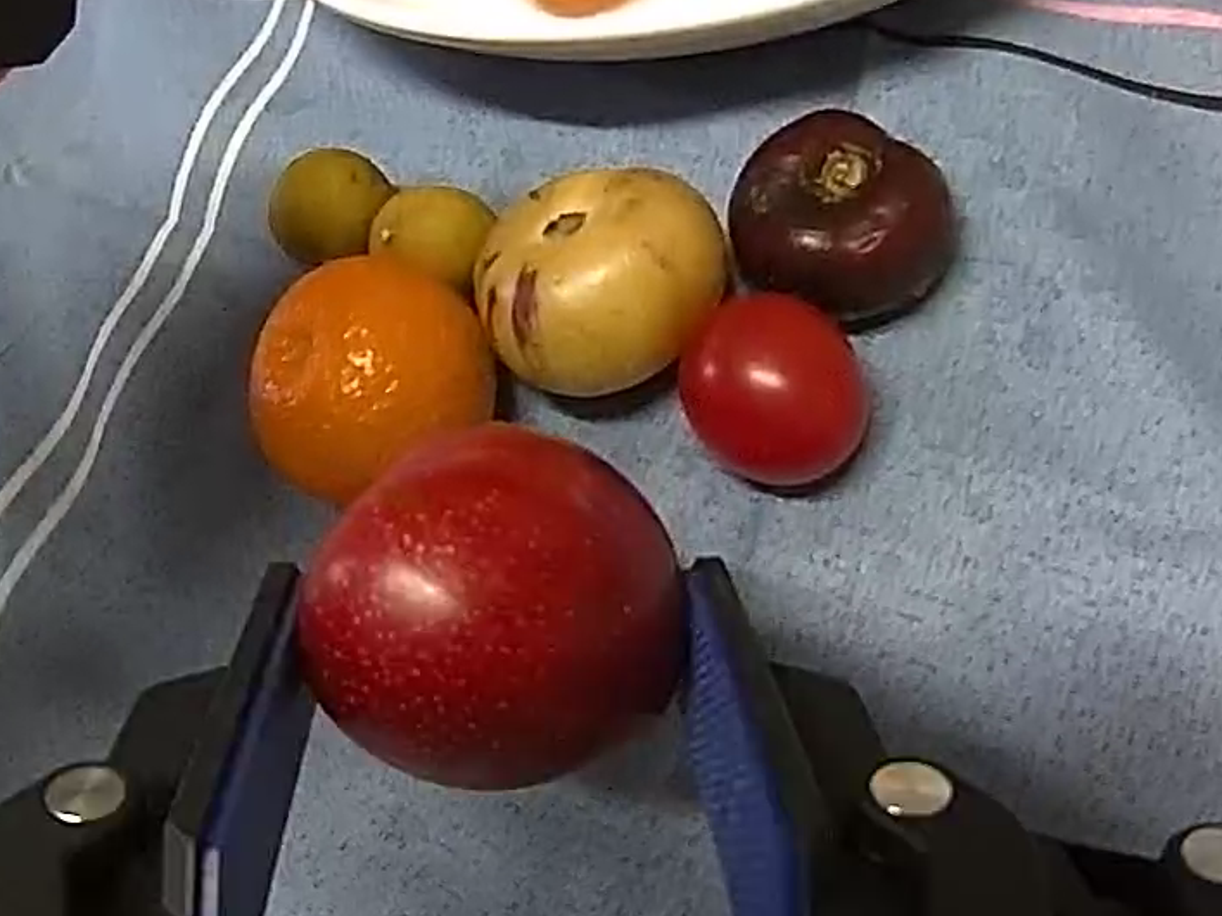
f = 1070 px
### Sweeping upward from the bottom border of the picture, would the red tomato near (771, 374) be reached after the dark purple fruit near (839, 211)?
no

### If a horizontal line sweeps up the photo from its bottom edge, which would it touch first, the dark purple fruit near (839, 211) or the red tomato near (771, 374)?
the red tomato

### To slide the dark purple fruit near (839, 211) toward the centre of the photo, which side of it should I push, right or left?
right

